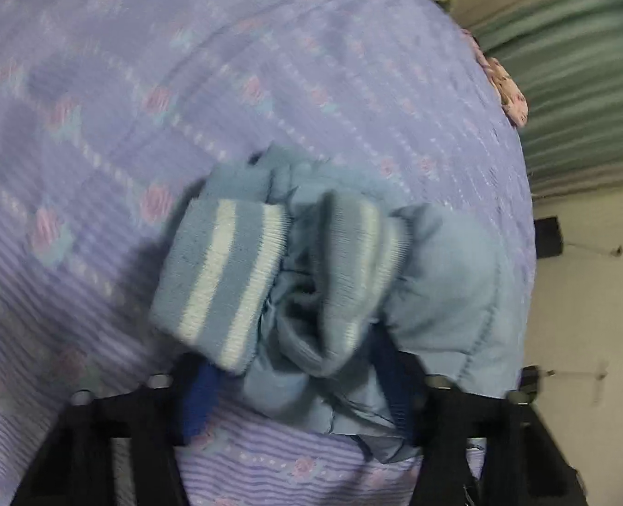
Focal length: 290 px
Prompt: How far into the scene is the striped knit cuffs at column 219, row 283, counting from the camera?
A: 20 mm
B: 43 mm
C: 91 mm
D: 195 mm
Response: C

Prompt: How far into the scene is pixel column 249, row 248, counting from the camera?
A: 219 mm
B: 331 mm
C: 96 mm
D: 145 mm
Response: C

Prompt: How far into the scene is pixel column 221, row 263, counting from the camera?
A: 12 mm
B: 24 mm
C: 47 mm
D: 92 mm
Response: D

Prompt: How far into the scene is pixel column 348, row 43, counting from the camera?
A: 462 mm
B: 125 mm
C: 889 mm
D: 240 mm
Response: D

